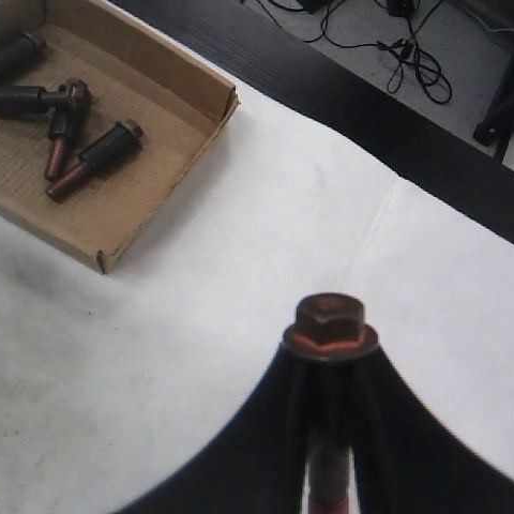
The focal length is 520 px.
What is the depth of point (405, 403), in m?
0.09
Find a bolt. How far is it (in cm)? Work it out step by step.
Location: (120, 141)
Edges: (51, 197), (139, 127)
Apparent span = sqrt((139 - 51)**2 + (197 - 127)**2) = 112 px
Actual span ~ 7.3 cm
Depth = focal length * actual span / apparent span = 520 * 7.3 / 112 = 33.9 cm
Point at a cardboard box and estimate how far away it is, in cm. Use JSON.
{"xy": [141, 79], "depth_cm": 39.1}
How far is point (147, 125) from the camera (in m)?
0.38
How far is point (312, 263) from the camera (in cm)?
38.2
